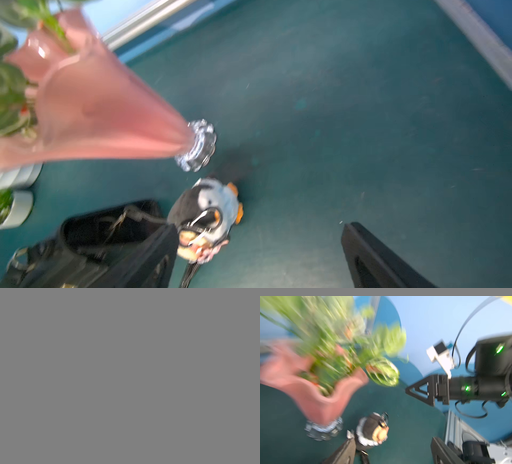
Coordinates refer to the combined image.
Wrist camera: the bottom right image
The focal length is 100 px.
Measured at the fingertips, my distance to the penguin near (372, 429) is 8 in.
